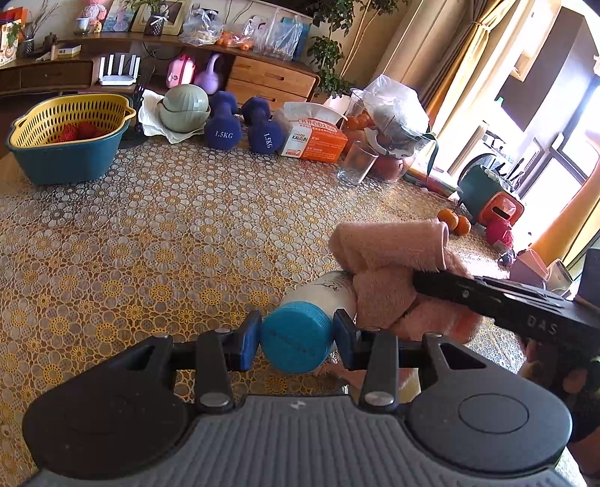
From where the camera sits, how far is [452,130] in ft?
4.982

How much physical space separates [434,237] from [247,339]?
0.453 feet

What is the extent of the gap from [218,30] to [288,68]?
1.560 feet

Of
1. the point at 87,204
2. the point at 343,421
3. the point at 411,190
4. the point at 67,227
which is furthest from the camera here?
the point at 411,190

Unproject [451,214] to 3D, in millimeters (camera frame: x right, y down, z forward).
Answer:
(345, -78, 559)

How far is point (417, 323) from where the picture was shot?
0.178 meters

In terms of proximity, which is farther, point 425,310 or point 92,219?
point 92,219

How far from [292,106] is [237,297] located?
1.205 ft

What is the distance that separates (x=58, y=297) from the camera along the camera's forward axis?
7.37 inches

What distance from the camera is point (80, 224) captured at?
9.65 inches

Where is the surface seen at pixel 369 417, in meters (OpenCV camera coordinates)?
(0.017, 0.038, 0.055)

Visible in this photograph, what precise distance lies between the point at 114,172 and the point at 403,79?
5.743 ft

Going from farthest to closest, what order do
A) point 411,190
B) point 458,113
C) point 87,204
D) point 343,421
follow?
point 458,113, point 411,190, point 87,204, point 343,421

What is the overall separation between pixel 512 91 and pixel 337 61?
1.519 metres

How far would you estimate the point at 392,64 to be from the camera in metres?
1.440

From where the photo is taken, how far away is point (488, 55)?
3.641 feet

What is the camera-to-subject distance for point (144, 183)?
0.328 meters

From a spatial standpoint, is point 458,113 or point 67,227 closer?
point 67,227

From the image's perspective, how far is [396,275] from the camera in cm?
18.9

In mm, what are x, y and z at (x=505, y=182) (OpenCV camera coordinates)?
(606, -195, 635)

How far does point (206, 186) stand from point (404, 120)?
0.397 metres

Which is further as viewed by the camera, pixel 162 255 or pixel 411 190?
pixel 411 190

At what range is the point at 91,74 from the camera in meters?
1.040
